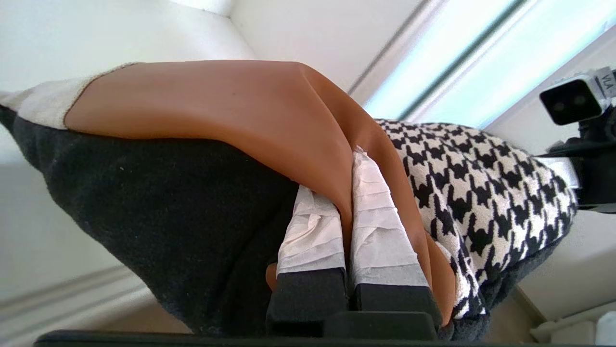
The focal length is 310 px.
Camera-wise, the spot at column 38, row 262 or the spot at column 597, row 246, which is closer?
The closer one is the spot at column 38, row 262.
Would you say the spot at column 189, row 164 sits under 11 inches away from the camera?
Yes.
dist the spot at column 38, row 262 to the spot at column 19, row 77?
approx 18.4 inches
